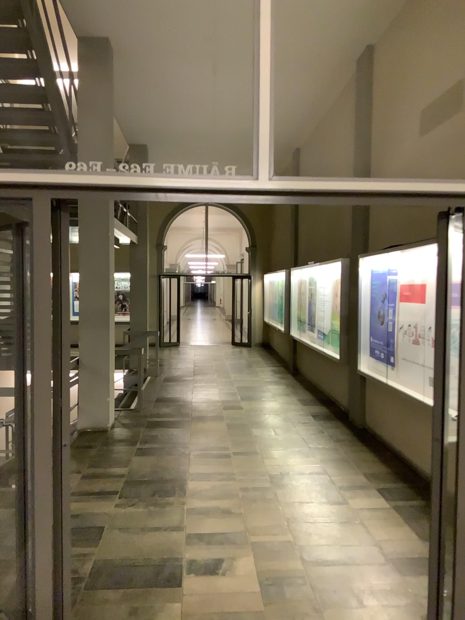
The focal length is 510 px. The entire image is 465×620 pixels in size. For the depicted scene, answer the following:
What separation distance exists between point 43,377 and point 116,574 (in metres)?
1.70

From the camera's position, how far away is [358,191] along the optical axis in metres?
2.06

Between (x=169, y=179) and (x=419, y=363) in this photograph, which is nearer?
(x=169, y=179)

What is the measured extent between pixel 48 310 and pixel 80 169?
58 cm

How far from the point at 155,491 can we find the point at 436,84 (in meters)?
4.34

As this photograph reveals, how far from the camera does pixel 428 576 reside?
95.0 inches

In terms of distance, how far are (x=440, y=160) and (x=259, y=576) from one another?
3680 mm

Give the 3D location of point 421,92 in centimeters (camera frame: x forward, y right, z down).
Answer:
(480, 177, -197)

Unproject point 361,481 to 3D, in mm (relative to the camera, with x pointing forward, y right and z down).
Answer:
(4652, 1172, 1620)

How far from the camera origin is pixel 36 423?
2.00 m

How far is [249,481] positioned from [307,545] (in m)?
1.14

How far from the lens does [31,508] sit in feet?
6.47

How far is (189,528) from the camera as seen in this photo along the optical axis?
3717mm

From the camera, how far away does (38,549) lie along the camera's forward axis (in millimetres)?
1975

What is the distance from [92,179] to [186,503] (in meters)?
3.02

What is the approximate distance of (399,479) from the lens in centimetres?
472

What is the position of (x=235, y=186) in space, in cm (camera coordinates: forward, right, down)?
(200, 1, -46)

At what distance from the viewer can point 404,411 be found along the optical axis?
4926 millimetres

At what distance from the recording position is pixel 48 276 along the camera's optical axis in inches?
81.7
